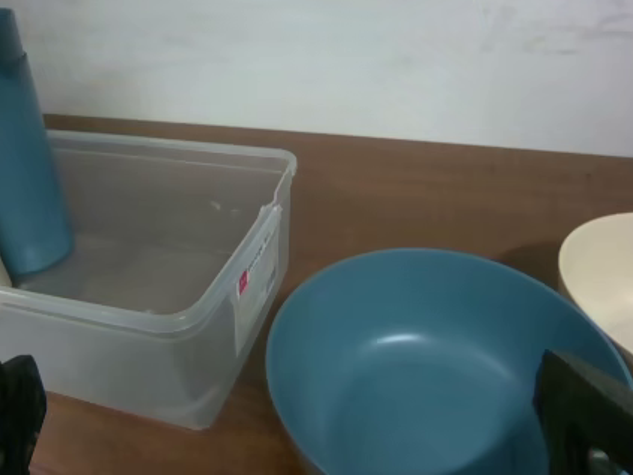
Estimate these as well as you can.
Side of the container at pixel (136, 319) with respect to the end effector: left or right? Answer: Left.
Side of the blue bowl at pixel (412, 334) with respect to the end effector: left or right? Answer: Right.
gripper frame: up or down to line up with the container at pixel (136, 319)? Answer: Down.
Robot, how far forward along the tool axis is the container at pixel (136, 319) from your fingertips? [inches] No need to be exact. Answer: 4 in.
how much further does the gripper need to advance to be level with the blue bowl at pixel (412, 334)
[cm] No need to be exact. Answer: 18 cm.
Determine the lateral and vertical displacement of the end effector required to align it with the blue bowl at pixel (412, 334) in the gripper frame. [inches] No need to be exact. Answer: Right by 3 in / down by 5 in.
